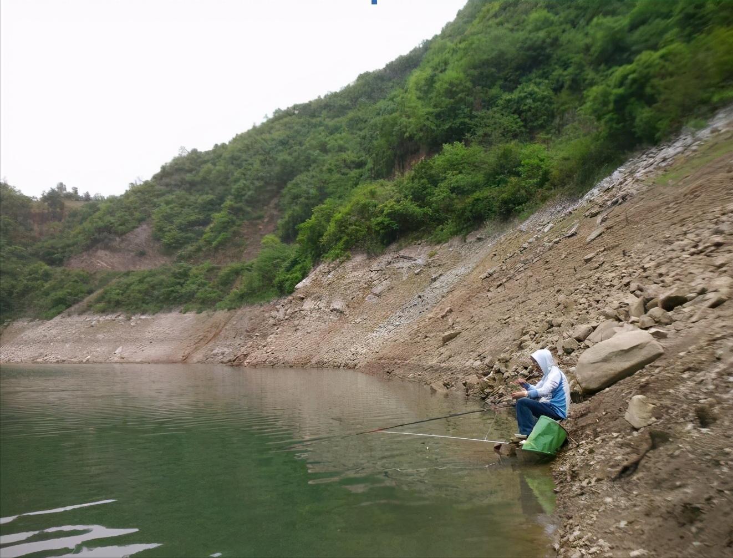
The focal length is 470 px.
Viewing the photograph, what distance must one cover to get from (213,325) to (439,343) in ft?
87.2

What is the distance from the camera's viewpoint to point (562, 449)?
6.43 m

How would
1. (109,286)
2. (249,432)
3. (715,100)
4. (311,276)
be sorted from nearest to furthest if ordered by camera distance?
1. (249,432)
2. (715,100)
3. (311,276)
4. (109,286)

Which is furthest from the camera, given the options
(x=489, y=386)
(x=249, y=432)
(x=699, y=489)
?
(x=489, y=386)

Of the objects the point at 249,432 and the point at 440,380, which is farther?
the point at 440,380

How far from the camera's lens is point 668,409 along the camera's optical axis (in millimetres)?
5207

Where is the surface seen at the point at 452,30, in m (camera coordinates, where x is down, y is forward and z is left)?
(-34.38, 65.25, -11.87)

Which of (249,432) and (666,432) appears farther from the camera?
(249,432)

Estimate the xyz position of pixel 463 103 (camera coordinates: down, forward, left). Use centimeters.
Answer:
(-1416, 3800, -781)

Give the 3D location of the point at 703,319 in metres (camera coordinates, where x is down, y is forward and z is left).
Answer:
(0.61, 7.09, -5.08)

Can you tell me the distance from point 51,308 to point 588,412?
5837 cm

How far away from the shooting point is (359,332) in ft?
90.0

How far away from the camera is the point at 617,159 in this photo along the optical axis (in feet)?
64.0

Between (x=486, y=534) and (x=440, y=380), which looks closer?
(x=486, y=534)

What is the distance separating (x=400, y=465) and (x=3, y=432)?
8.55 meters

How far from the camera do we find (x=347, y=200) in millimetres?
41562

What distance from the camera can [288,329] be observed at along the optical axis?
3303cm

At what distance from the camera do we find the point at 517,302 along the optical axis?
17.6 m

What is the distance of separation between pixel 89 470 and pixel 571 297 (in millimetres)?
12761

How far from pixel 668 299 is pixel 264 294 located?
3393 cm

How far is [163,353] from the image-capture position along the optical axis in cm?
4028

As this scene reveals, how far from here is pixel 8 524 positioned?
4.65 metres

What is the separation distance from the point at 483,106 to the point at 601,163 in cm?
1971
